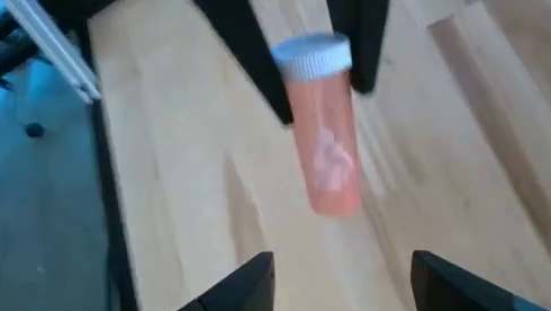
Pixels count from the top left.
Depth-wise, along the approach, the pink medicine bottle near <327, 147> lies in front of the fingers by 1.0 inches.
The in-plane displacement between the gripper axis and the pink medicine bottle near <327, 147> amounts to 0.3 inches to the left and 1.2 inches up.
